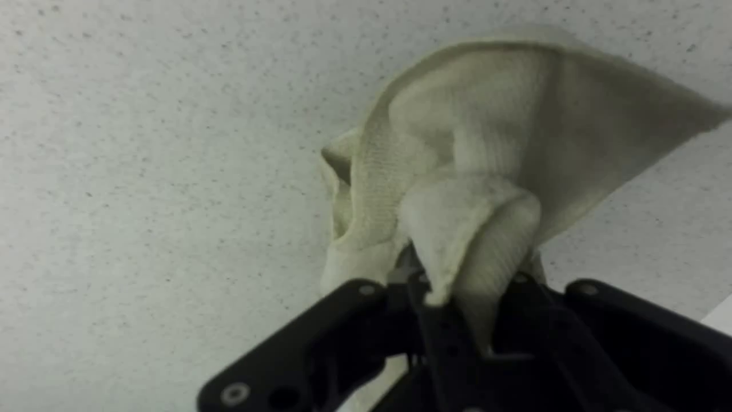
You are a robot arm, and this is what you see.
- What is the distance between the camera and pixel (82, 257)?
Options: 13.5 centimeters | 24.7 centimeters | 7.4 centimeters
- 24.7 centimeters
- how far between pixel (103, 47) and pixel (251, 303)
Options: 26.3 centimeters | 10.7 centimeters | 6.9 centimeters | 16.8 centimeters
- 16.8 centimeters
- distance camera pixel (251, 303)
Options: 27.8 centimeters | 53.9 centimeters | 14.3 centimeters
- 27.8 centimeters
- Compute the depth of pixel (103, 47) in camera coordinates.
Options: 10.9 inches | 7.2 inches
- 7.2 inches
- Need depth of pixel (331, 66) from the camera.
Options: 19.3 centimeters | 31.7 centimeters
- 19.3 centimeters
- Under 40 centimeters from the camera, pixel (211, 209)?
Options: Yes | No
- Yes
